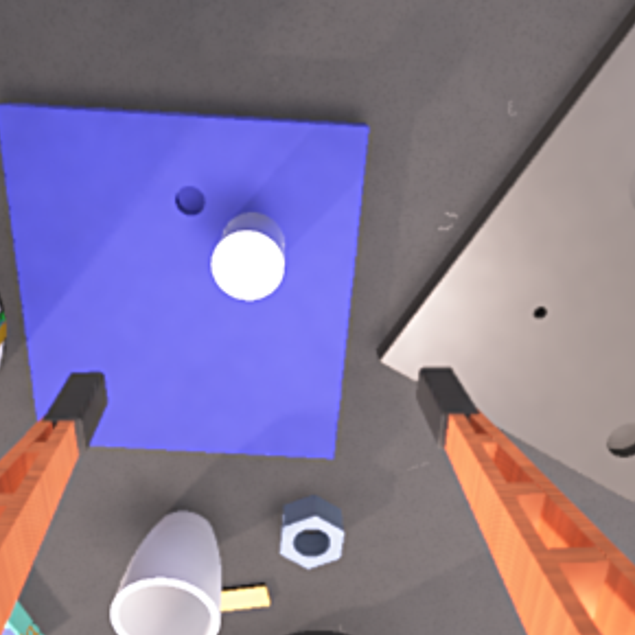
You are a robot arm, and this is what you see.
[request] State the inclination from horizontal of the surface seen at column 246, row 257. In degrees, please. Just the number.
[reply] 0
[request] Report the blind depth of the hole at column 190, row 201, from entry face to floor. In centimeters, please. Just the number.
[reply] 0.8
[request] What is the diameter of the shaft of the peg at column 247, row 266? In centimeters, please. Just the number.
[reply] 2.7
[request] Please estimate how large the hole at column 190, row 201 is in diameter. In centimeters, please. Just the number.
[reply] 1.3
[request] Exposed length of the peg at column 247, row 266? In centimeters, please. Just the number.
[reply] 3.0
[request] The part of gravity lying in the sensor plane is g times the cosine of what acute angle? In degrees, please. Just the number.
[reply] 66
